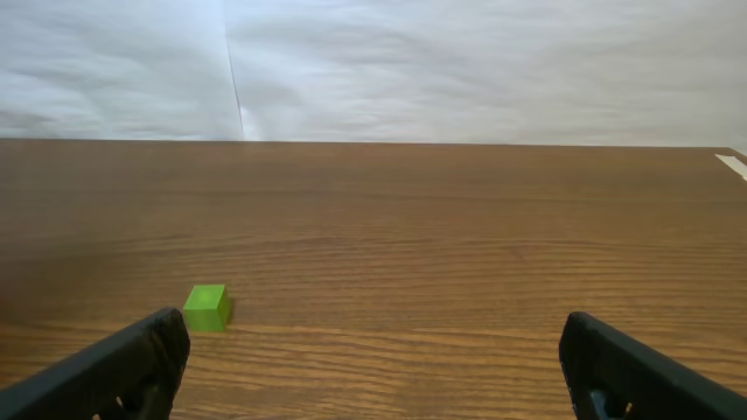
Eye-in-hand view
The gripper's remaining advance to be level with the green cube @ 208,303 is 5.2 in.
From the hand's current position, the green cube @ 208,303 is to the left.
